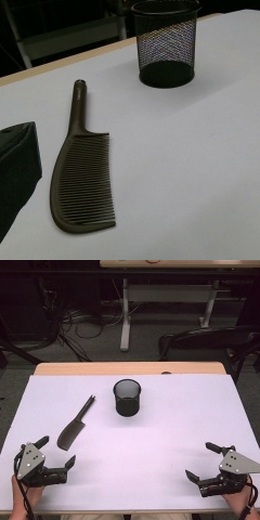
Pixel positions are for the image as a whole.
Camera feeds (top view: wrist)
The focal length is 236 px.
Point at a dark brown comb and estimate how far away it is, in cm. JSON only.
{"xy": [81, 173], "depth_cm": 21.0}
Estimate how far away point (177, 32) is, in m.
0.285
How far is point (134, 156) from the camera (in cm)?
23.0
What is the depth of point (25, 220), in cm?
18.4
